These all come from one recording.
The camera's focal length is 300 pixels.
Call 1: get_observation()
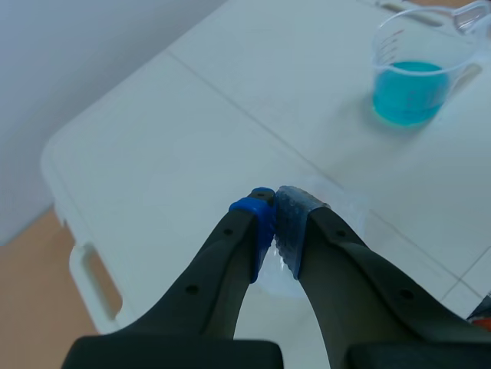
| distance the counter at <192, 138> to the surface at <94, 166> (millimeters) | 151 |
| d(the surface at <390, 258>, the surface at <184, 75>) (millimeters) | 390 |
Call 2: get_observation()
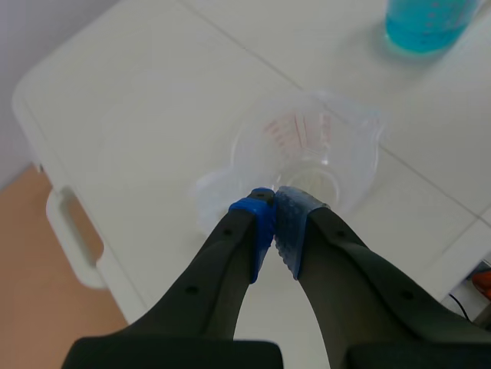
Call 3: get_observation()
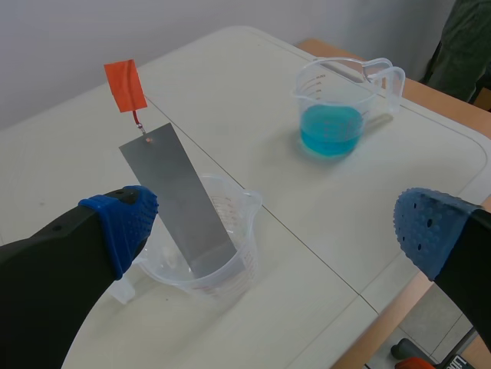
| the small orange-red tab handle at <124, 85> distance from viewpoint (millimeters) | 205 |
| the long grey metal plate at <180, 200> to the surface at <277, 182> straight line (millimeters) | 139 |
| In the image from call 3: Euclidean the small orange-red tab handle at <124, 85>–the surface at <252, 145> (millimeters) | 215 |
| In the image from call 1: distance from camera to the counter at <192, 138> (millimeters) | 409 |
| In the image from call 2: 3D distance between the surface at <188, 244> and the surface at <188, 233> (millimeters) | 10 |
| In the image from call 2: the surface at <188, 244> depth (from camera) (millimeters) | 278 |
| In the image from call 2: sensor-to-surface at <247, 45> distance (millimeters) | 358 |
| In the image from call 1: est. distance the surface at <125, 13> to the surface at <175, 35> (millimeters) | 116 |
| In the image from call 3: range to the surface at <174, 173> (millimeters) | 246 |
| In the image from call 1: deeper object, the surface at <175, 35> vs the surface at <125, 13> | surface at <175, 35> |
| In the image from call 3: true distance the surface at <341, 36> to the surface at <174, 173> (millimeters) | 1072 |
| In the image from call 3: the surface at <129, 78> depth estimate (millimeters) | 205 |
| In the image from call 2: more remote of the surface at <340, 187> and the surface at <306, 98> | surface at <306, 98> |
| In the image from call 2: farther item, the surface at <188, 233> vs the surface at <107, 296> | surface at <107, 296> |
